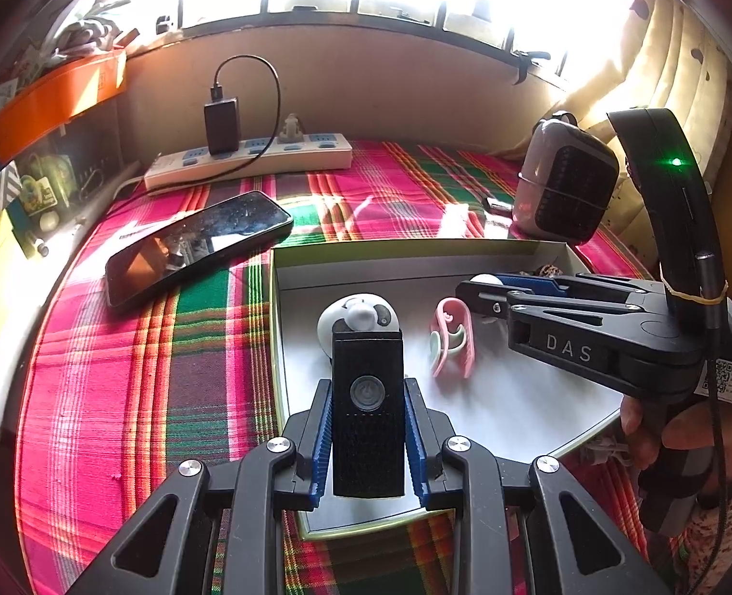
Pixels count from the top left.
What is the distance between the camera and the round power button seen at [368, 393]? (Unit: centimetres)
It's about 10.5 cm away.
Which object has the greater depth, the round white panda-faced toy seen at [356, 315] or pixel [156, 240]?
Pixel [156, 240] is farther.
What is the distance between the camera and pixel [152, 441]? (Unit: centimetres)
The camera is 11.0 cm from pixel [152, 441].
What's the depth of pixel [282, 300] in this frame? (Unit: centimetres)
Roughly 18.0 cm.
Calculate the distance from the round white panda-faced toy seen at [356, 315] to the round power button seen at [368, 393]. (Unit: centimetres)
Roughly 5.2 cm.
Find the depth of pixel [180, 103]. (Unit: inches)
I'd say 13.0 in.
